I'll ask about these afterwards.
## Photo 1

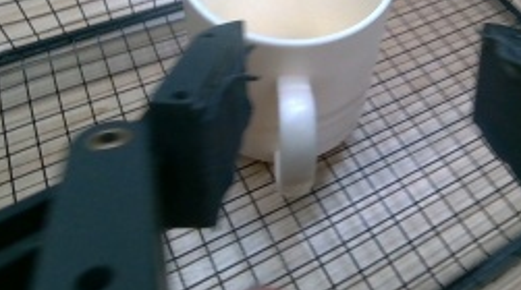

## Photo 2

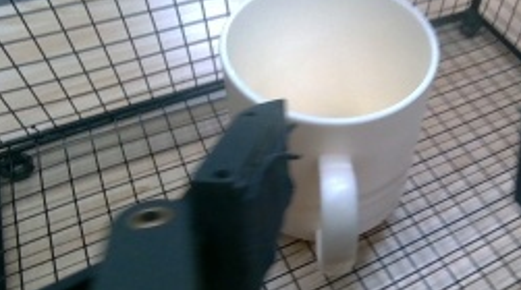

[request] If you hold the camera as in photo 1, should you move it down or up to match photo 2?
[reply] up
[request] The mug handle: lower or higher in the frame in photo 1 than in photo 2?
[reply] higher
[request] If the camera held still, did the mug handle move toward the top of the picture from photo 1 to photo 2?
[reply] no
